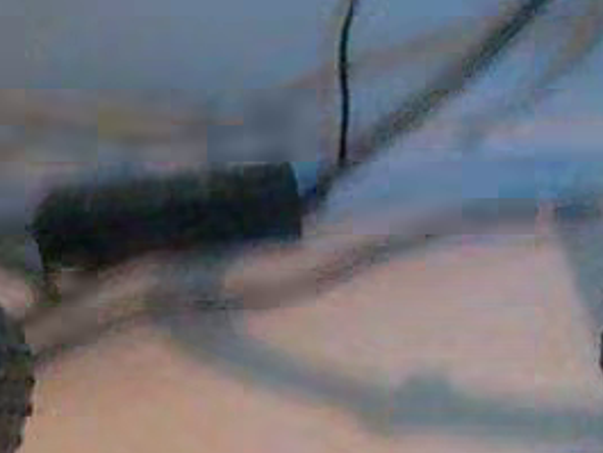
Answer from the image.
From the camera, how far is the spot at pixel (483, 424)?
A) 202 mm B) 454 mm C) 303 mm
C
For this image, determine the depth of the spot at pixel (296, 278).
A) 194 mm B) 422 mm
B
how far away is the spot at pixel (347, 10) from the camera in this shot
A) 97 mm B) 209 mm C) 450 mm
C
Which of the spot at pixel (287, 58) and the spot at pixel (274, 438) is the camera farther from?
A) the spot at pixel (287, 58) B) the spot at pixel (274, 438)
A
